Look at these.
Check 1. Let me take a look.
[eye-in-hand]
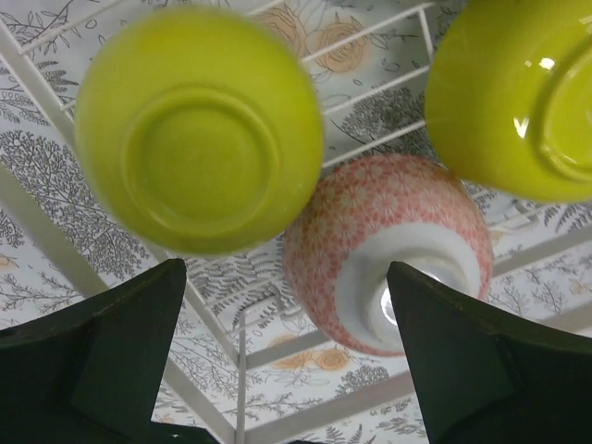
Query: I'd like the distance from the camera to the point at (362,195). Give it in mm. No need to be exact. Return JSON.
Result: {"answer_mm": 167}
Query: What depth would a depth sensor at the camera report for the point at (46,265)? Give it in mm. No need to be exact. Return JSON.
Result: {"answer_mm": 252}
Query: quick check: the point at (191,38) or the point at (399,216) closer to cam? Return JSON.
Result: {"answer": "point at (191,38)"}
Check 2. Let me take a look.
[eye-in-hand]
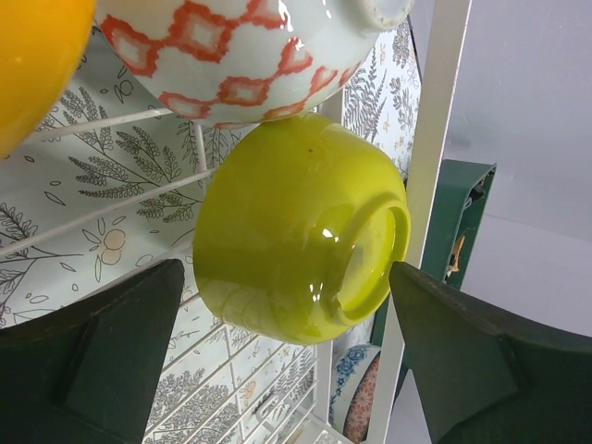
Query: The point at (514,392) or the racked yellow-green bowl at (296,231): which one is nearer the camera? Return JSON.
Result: {"answer": "point at (514,392)"}
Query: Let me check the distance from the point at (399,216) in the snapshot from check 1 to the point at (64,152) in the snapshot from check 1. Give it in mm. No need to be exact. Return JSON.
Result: {"answer_mm": 199}
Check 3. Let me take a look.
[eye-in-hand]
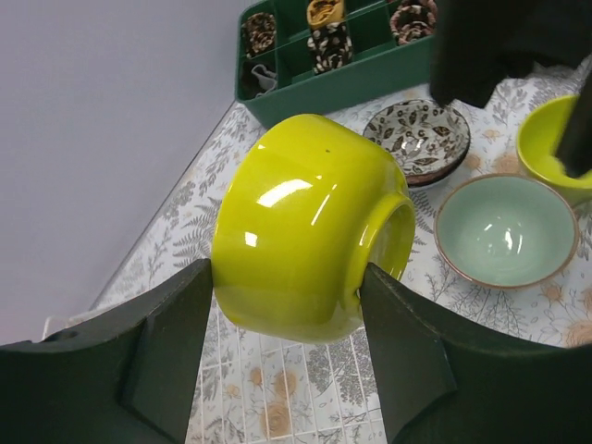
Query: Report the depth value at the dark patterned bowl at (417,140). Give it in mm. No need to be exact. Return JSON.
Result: {"answer_mm": 459}
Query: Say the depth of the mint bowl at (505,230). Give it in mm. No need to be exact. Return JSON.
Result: {"answer_mm": 373}
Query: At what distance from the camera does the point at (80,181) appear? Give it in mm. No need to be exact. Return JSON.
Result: {"answer_mm": 541}
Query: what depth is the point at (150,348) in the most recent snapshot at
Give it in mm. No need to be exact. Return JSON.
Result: {"answer_mm": 83}
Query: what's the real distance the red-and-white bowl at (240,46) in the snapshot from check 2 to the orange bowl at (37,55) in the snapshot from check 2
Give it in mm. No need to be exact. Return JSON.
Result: {"answer_mm": 49}
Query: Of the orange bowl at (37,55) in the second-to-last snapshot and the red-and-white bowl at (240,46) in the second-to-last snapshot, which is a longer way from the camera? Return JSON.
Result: {"answer": "red-and-white bowl"}
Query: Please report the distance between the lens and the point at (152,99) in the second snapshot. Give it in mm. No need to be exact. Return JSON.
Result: {"answer_mm": 161}
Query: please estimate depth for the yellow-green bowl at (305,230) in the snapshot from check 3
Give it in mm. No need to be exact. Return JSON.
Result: {"answer_mm": 127}
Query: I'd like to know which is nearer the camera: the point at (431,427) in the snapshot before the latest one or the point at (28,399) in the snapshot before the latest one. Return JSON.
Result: {"answer": "point at (28,399) in the snapshot before the latest one"}
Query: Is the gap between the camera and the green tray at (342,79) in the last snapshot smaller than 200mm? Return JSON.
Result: {"answer": false}
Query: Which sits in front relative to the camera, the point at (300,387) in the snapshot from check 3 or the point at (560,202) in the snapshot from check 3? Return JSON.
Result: {"answer": "point at (560,202) in the snapshot from check 3"}
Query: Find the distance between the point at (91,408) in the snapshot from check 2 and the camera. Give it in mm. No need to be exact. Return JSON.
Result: {"answer_mm": 80}
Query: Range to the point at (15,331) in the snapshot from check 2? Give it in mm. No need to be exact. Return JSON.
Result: {"answer_mm": 76}
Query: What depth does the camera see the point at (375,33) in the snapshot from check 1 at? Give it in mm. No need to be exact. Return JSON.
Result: {"answer_mm": 205}
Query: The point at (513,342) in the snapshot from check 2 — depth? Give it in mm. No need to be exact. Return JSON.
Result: {"answer_mm": 69}
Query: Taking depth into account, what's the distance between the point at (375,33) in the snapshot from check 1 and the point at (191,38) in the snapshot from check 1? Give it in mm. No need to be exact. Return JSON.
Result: {"answer_mm": 130}
